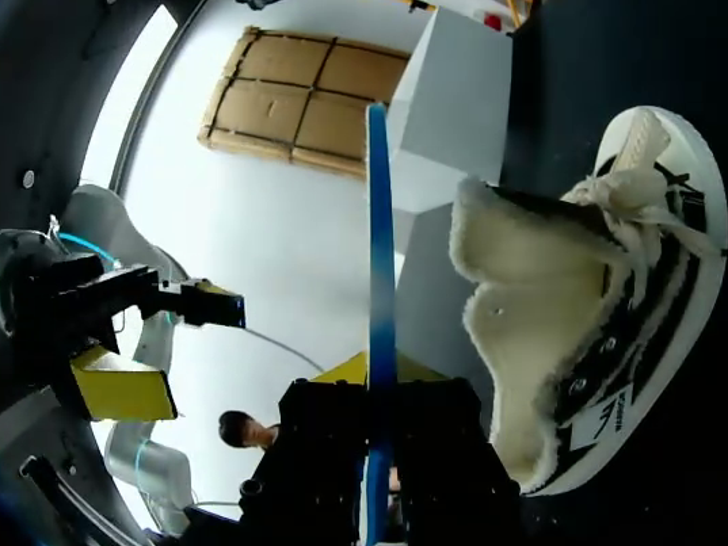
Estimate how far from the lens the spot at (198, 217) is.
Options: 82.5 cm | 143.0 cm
143.0 cm

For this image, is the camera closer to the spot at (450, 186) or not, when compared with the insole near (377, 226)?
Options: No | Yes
No

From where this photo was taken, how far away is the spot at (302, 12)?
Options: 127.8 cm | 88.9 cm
127.8 cm

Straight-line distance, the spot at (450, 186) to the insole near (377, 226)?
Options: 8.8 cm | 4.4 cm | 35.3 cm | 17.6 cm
35.3 cm

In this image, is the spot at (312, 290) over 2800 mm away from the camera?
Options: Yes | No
No

